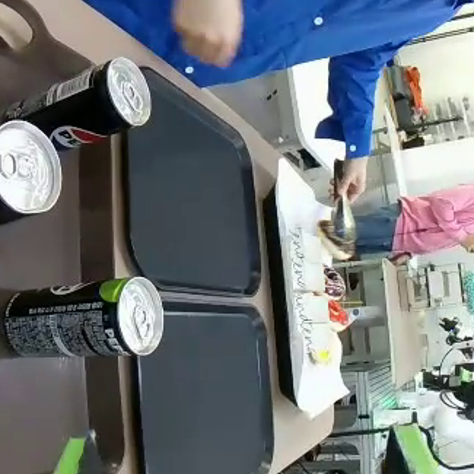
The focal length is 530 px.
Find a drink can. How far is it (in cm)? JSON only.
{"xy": [108, 317], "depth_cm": 32.4}
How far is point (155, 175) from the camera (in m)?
0.59
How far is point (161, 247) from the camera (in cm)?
58.7
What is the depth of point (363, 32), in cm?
67.9
